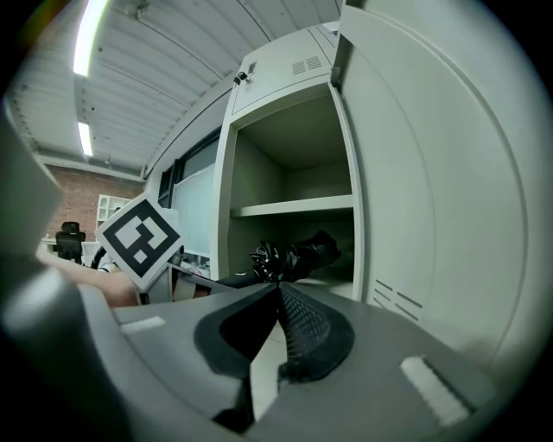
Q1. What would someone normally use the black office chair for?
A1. It is normally used for sitting on, usually while working at a desk.

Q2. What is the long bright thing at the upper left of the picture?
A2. It is a tube-style ceiling light that is switched on.

Q3. Check whether the distance from the camera to the point at (289, 258) exceeds 10 cm. Write 1 for yes and 0 for no.
A3. 1

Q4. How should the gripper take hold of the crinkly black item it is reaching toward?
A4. Close the jaws gently around its middle and lift it slowly so it doesn't snag or slip.

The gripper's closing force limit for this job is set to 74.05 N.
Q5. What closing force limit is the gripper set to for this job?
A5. The closing force limit is set to 74.05 N.

Q6. What's the depth to the point at (364, 152)?
A6. 13.4 cm

Q7. camera-to-point at (256, 173) minus camera-to-point at (378, 274)?
A7. 26.8 cm

